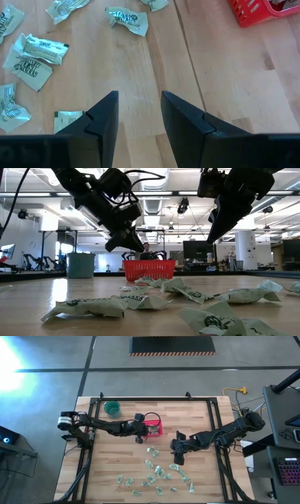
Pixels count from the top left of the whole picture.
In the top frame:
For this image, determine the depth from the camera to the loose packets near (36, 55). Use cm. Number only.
20.2
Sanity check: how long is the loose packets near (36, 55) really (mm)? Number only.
55
